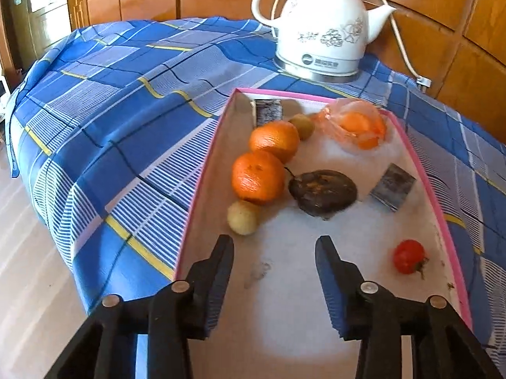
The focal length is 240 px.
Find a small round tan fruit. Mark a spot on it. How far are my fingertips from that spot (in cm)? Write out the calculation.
Where the fingertips would meet: pixel (272, 240), depth: about 13.1 cm
Small round tan fruit: pixel (243, 215), depth: about 15.6 cm
Ahead = object depth - fingertip depth = 15.6 - 13.1 = 2.5 cm
Right of the fingertips: about -1.9 cm
Down from the fingertips: about -1.0 cm
Total distance = sqrt(ahead^2 + right^2 + down^2) = sqrt(2.5^2 + (-1.9)^2 + (-1.0)^2) = 3.3 cm
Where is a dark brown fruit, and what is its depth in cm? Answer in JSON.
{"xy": [325, 192], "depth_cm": 15.9}
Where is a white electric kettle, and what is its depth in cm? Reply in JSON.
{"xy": [325, 27], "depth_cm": 28.8}
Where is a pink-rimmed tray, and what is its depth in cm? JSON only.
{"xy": [274, 353], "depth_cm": 11.2}
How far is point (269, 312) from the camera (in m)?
0.130
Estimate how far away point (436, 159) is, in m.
0.260
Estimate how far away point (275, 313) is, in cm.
12.9
